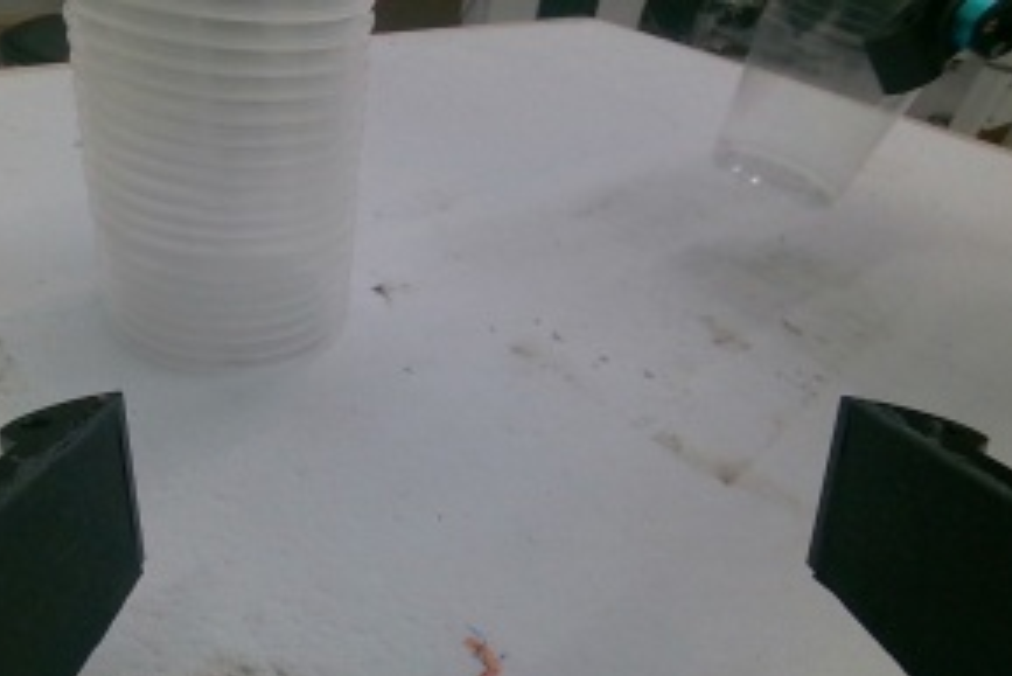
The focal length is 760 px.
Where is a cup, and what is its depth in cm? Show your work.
Pixel: (810, 117)
Opposite edges: (748, 63), (897, 116)
Size in the image = sqrt((897 - 748)^2 + (116 - 63)^2) = 158 px
Actual size: about 5.5 cm
Distance = focal length * actual size / size in the image = 760 * 5.5 / 158 = 26.5 cm
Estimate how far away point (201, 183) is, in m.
0.17
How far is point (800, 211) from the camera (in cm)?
36.1
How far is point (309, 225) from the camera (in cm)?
19.2
